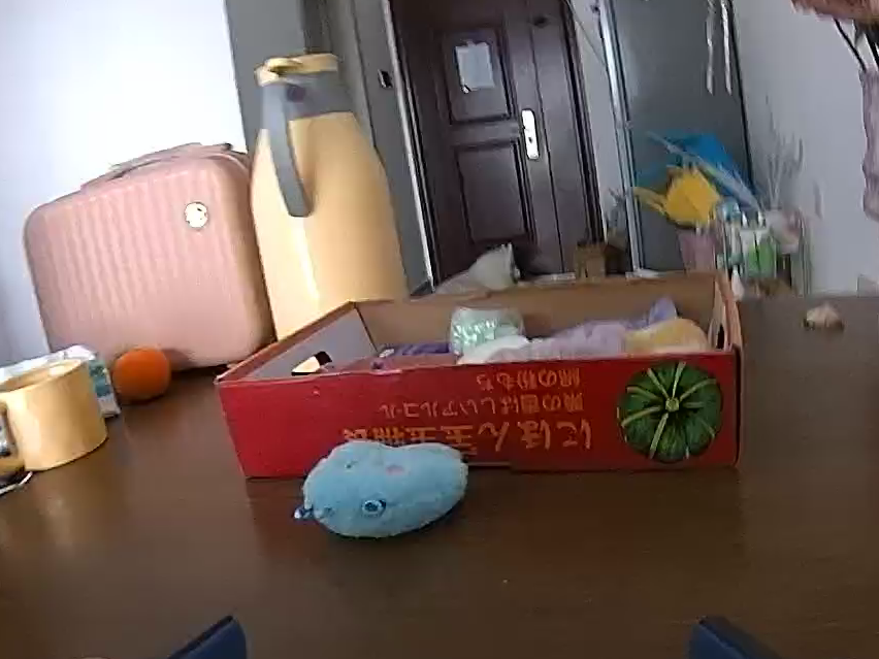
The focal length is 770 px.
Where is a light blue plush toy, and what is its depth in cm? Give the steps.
Location: (367, 489)
Opposite edges: (303, 486), (464, 493)
Apparent size = √((464 − 303)² + (493 − 486)²) = 161 px
Physical size ≈ 8.9 cm
Depth = focal length × physical size ÷ apparent size = 770 × 8.9 ÷ 161 = 42.6 cm
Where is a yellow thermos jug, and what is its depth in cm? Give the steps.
Location: (322, 204)
Opposite edges: (252, 203), (386, 177)
Apparent size = √((386 − 252)² + (203 − 177)²) = 136 px
Physical size ≈ 13.2 cm
Depth = focal length × physical size ÷ apparent size = 770 × 13.2 ÷ 136 = 74.7 cm
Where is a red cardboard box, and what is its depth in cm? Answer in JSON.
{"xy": [609, 409], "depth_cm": 42.4}
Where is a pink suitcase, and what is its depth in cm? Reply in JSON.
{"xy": [144, 256], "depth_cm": 77.4}
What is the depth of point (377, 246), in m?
0.720
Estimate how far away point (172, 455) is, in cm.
59.4
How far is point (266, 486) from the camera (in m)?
0.501
